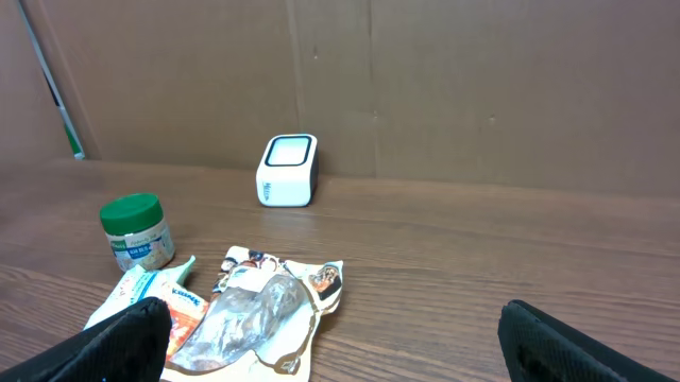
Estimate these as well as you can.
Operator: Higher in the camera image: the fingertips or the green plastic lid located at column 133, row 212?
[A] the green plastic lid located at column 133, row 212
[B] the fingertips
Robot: [A] the green plastic lid located at column 133, row 212
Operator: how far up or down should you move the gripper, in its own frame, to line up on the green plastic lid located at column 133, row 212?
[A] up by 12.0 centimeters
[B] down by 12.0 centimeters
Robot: [B] down by 12.0 centimeters
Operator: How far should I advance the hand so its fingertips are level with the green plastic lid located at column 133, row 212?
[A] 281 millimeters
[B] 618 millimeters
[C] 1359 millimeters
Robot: [A] 281 millimeters
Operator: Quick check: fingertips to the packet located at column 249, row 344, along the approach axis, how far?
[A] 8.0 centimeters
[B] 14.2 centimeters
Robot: [B] 14.2 centimeters
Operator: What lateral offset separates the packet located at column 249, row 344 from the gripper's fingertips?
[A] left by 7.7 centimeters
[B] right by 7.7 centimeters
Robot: [A] left by 7.7 centimeters
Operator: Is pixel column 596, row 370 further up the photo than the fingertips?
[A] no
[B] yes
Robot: [A] no
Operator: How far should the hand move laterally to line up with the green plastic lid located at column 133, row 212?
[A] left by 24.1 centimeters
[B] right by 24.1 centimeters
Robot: [A] left by 24.1 centimeters
